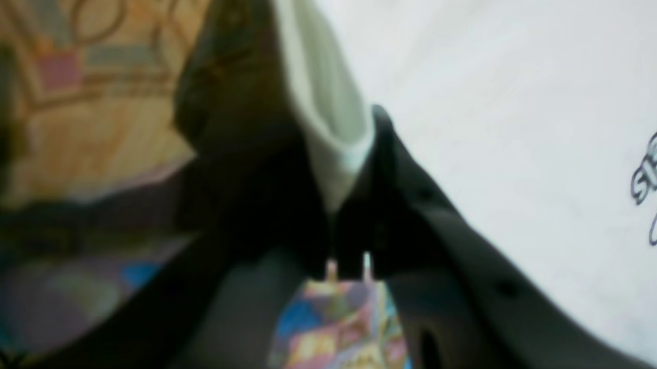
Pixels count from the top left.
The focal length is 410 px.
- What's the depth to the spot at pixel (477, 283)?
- Approx. 6.5 cm.
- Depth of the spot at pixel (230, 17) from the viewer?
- Approx. 9.3 cm.
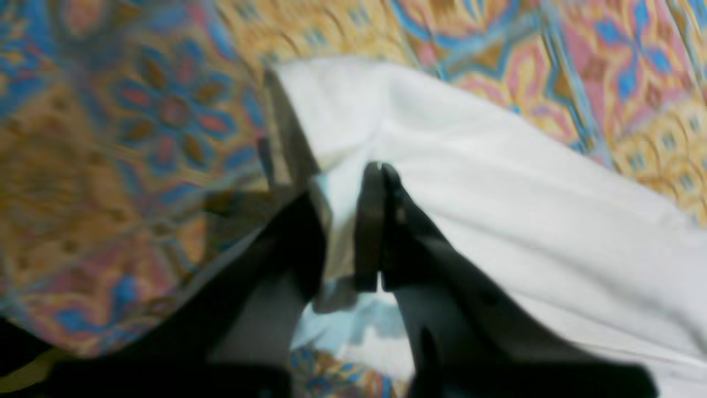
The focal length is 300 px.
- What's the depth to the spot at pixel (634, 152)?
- Approx. 18.8 cm.
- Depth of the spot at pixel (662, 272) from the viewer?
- Approx. 18.3 cm.
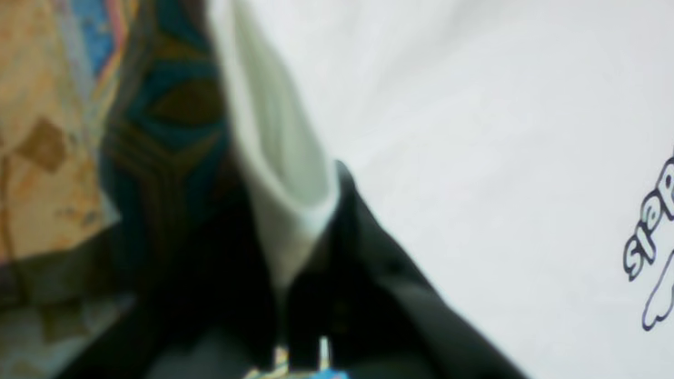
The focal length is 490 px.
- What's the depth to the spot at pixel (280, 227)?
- Approx. 9.7 cm.
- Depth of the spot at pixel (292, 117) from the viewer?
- Approx. 10.3 cm.
